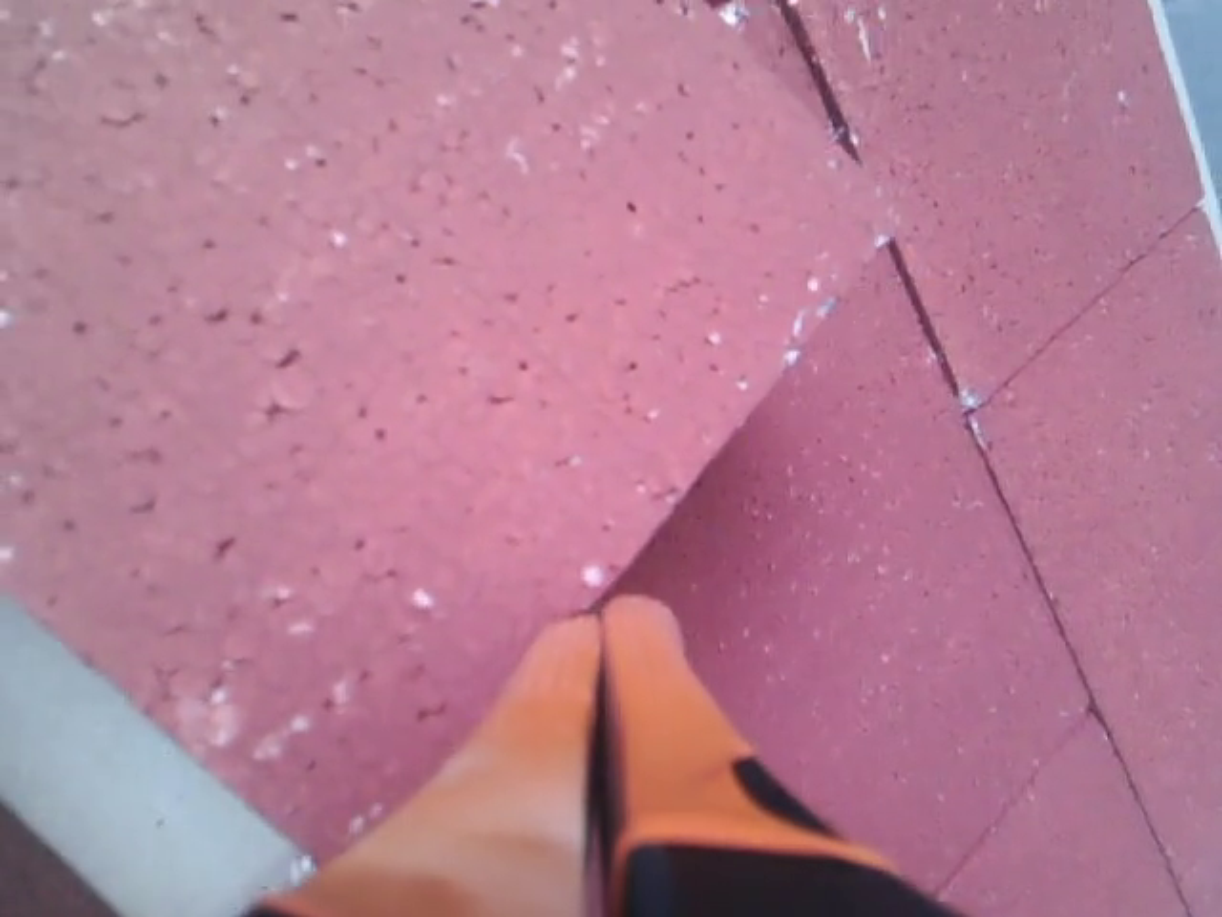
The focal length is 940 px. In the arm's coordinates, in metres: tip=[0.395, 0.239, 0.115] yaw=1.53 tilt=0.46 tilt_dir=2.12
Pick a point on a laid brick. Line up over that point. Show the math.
Laid brick: pixel (860, 574)
Where the gripper would land: (449, 527)
Error right in the picture ≈ 0.109 m
Error up in the picture ≈ -0.020 m
Picture right, in the arm's axes = (cos(yaw), sin(yaw)) = (cos(1.53), sin(1.53)) = (0.041, 0.999)
Picture up, in the arm's axes = (-sin(yaw), cos(yaw)) = (-0.999, 0.041)
Move = error right × picture right + error up × picture up = 0.109 × (0.041, 0.999) + (-0.020) × (-0.999, 0.041) = (0.024, 0.108) m
New position = tip + move = (0.395, 0.239) + (0.024, 0.108) = (0.419, 0.347) m
Length of the move = √(0.024² + 0.108²) = 0.111 m
Lined up already (within 0.02 m)? 0.111 ≥ 0.02, so no
